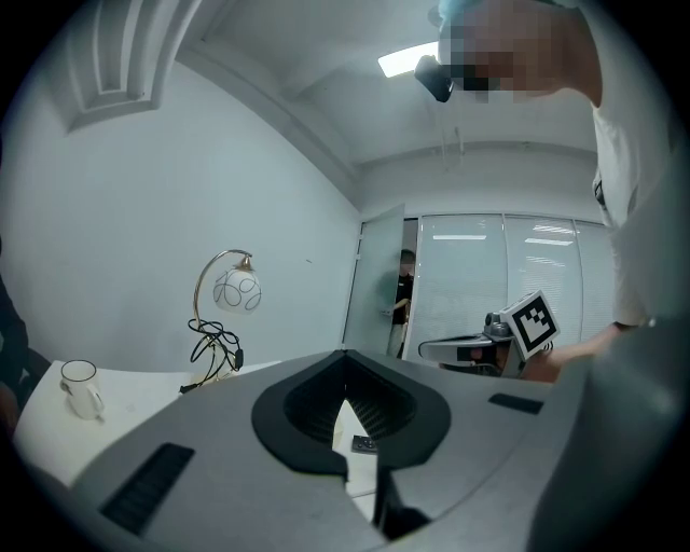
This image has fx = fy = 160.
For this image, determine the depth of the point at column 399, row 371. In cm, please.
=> 7.5
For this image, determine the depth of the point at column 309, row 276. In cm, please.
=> 177.8
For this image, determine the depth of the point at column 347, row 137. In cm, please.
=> 215.8
